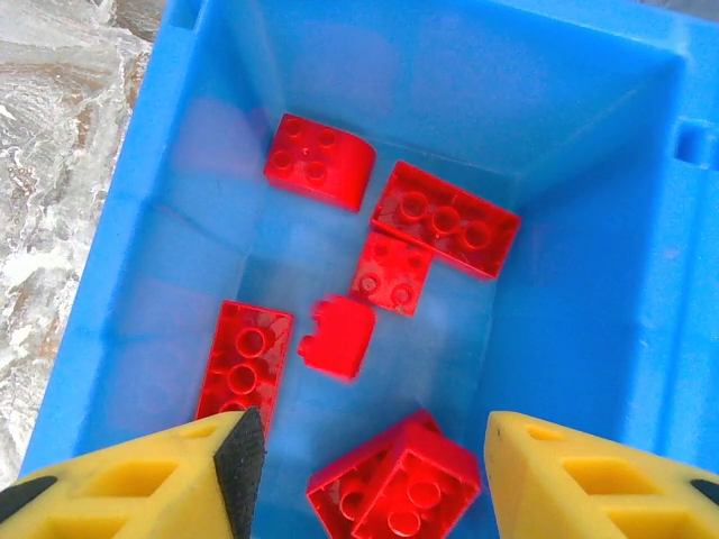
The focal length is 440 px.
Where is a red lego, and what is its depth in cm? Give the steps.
Position in the image: (318, 162)
Opposite edges: (272, 146), (369, 178)
Apparent size = √((369 - 272)² + (178 - 146)²) = 102 px
Actual size ≈ 4.8 cm
Distance = focal length × actual size / apparent size = 440 × 4.8 / 102 = 20.7 cm
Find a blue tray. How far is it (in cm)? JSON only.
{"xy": [567, 111], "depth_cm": 16.0}
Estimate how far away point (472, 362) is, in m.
0.22
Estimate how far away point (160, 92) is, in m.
0.11
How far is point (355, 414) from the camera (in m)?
0.21
